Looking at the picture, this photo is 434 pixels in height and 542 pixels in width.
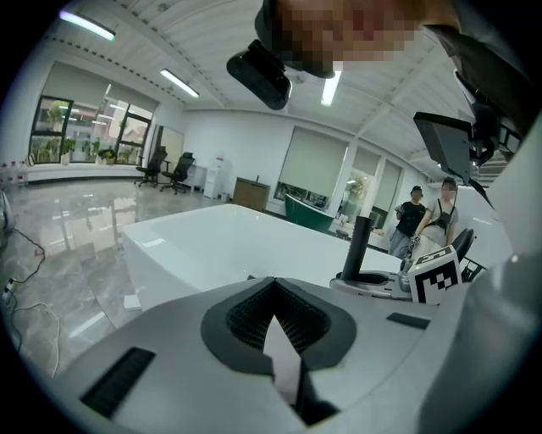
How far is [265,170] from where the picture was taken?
134.00 inches

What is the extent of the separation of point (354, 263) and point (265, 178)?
347.0cm

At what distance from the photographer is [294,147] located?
10.573ft

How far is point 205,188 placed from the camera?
128.28 inches

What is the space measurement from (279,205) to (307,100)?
8.950 feet

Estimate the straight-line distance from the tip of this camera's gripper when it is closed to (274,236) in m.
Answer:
0.768

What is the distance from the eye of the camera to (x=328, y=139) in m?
3.053

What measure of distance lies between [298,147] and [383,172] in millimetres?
2567

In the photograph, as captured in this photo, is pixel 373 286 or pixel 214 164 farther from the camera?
pixel 214 164

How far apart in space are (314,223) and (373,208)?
213.4 centimetres

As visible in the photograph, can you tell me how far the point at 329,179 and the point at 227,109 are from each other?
3.751m

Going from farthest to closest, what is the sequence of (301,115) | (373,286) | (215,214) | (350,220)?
(350,220)
(301,115)
(215,214)
(373,286)

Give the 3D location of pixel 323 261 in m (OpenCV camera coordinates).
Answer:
(0.350, 0.313, 0.832)

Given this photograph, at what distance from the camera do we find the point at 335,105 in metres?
2.106

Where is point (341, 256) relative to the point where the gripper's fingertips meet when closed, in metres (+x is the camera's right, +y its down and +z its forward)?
(0.474, 0.229, 0.715)

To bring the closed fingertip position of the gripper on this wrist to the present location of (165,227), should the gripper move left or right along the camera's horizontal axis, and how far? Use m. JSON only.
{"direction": "left", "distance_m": 0.386}

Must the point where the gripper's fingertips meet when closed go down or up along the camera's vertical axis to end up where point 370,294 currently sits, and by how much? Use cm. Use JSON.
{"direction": "down", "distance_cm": 5.3}

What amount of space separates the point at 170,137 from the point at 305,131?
425.6 centimetres

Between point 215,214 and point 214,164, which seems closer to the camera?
point 215,214

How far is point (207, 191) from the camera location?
3.263 metres

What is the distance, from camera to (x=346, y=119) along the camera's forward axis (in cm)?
245.6

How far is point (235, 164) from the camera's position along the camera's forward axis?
11.338ft

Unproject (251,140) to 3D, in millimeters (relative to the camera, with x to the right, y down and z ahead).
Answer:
(-611, -2155, 3270)

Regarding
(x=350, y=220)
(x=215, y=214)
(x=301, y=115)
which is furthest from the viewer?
(x=350, y=220)

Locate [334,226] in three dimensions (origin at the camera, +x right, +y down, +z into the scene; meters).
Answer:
(1.708, 0.281, 3.364)

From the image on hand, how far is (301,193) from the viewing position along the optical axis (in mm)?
3487

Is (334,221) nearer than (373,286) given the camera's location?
No
